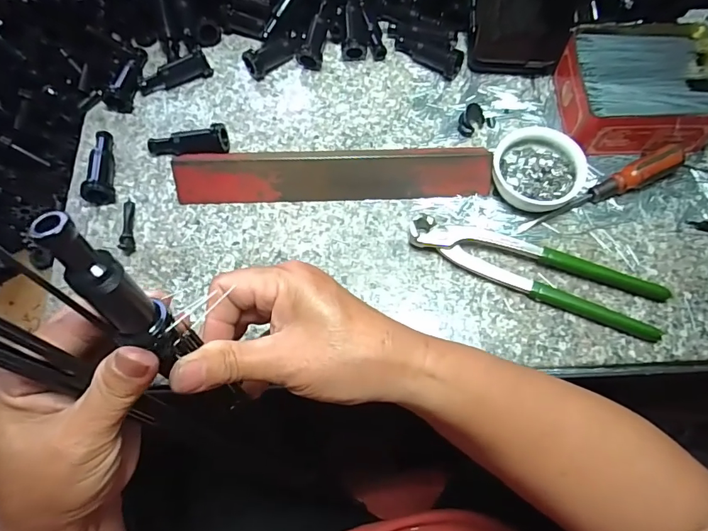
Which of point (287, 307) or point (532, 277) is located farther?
point (532, 277)

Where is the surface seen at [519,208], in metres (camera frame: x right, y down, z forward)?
(0.138, -0.048, 0.378)

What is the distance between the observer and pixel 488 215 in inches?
14.97

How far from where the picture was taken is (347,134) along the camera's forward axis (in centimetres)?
41.9

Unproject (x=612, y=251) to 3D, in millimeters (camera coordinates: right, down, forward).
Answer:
(211, -11, 364)

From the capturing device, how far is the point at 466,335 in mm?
342

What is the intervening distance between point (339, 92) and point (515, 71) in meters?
0.17

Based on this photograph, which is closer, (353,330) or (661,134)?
(353,330)

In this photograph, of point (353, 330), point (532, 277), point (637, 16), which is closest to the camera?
point (353, 330)

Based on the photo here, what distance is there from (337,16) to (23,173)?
32.8 centimetres

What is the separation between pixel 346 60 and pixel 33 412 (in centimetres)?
38.6

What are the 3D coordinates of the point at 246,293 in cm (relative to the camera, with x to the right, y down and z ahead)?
(-5.4, 1.4, 23.2)

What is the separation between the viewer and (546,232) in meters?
0.37

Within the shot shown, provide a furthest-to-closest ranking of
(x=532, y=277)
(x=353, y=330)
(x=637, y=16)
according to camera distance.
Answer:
(x=637, y=16) > (x=532, y=277) > (x=353, y=330)

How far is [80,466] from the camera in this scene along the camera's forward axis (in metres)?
0.20

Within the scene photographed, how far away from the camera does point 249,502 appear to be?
461 mm

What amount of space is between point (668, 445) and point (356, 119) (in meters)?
0.35

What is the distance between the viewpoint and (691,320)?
339 millimetres

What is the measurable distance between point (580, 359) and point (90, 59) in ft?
1.64

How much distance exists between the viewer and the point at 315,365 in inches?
8.48

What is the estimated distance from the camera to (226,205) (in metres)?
0.39

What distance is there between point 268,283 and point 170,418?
33.0cm
